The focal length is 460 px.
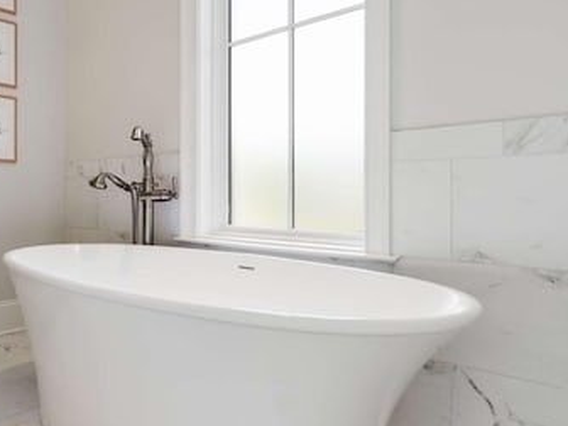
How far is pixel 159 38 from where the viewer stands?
2.08 meters

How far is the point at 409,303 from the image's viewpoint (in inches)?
47.9

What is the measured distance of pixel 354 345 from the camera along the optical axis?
0.84 meters

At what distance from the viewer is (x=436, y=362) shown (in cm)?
143

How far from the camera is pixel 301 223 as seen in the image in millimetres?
1868

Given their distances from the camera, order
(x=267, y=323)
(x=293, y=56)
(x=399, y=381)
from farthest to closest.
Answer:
(x=293, y=56) > (x=399, y=381) > (x=267, y=323)

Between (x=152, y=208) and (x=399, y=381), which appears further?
(x=152, y=208)

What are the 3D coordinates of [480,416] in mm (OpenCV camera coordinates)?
(491, 529, 1361)

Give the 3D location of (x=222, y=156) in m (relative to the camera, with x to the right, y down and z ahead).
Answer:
(-0.29, -0.25, 2.04)

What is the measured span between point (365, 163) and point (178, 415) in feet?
3.06

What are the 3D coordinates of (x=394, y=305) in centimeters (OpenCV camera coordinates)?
(26, 23, 126)

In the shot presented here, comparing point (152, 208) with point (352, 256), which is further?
point (152, 208)

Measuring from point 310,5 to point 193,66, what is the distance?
0.54 meters

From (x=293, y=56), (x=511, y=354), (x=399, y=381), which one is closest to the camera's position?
(x=399, y=381)

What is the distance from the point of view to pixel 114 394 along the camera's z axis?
1054 mm

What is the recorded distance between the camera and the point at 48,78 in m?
2.40

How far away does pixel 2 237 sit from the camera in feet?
7.32

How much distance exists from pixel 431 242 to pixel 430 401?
1.47ft

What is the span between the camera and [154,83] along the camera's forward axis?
2.11 m

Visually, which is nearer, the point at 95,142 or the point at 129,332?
the point at 129,332

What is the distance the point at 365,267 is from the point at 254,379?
29.2 inches

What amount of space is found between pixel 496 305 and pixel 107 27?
2.12m

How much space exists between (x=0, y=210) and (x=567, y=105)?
2381 millimetres
